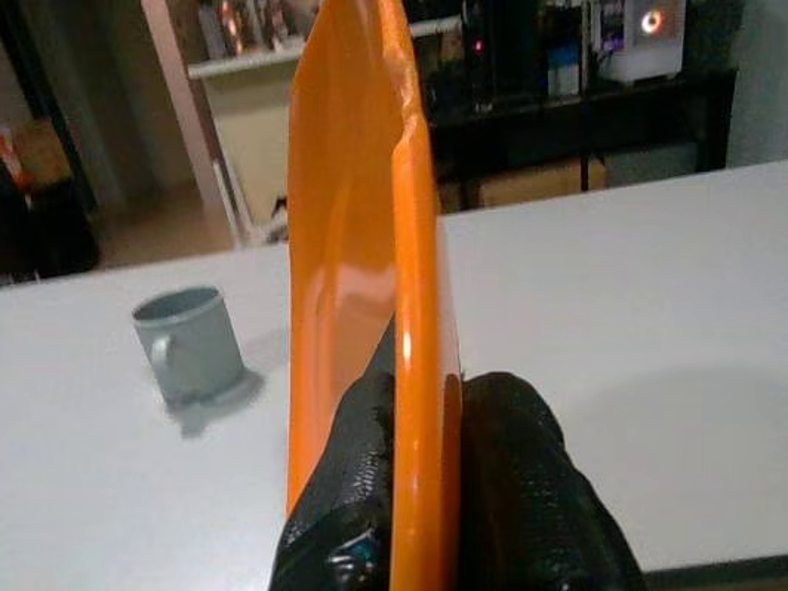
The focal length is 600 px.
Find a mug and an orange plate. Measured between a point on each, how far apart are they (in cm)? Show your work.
Mug: at (184, 326), depth ≈ 47.4 cm
Orange plate: at (368, 251), depth ≈ 17.0 cm
Offset in the image plane ≈ 15.7 cm
Depth offset = 47.4 - 17.0 = 30.4 cm
Total distance = sqrt(offset in the image plane^2 + depth offset^2) = sqrt(15.7^2 + 30.4^2) = 34.2 cm
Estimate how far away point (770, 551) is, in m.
0.287
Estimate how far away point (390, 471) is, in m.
0.065
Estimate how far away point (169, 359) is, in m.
0.475
